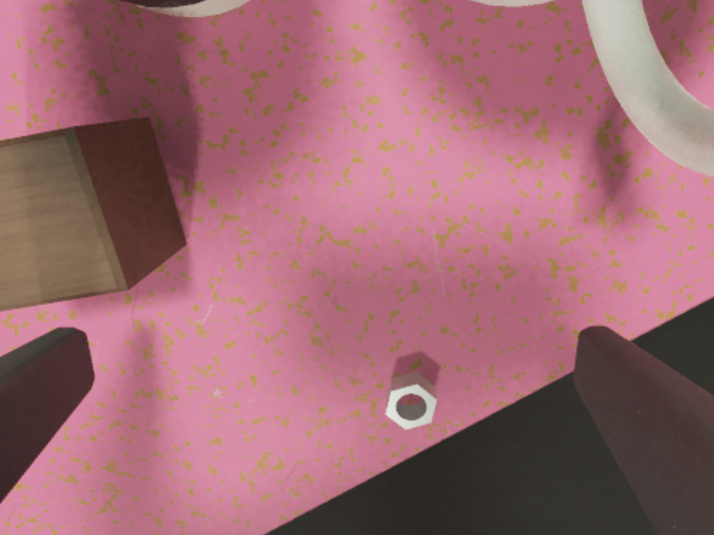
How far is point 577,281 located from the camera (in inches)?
5.17

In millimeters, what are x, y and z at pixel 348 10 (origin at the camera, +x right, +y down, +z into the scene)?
(-2, -60, 111)

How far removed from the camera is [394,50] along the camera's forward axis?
0.11 metres

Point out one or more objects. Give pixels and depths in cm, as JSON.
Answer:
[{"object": "cube", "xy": [53, 213], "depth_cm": 9.7}, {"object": "nut", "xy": [414, 411], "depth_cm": 14.5}]

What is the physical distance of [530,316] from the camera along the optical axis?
13.6 centimetres

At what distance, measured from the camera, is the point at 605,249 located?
12.8 cm

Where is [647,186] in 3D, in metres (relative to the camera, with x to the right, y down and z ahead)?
(0.074, -0.021, 0.121)

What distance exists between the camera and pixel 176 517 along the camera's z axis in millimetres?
167

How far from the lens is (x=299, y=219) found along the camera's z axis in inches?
5.11

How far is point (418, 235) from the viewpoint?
0.13 metres

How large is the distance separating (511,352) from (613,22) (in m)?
0.09

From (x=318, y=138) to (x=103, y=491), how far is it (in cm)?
13.1

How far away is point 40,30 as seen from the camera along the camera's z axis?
0.12 metres
